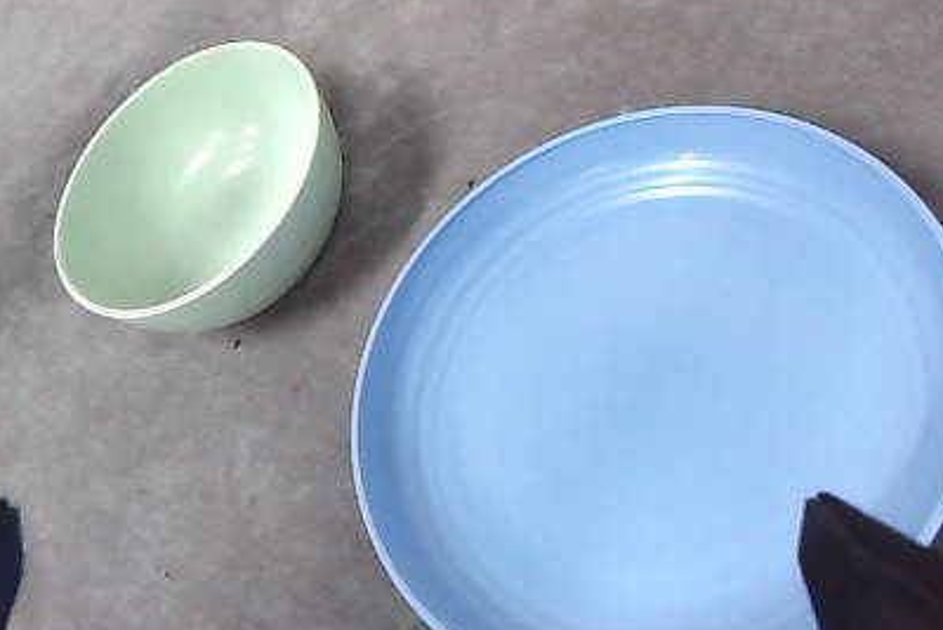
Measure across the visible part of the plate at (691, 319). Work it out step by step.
Physical size ≈ 19.3 cm
Opposite edges: (432, 629), (894, 176)
Apparent size = sqrt((894 - 432)^2 + (629 - 176)^2) = 647 px
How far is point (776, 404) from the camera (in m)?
0.331
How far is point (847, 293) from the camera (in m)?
0.337
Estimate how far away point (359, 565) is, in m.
0.374
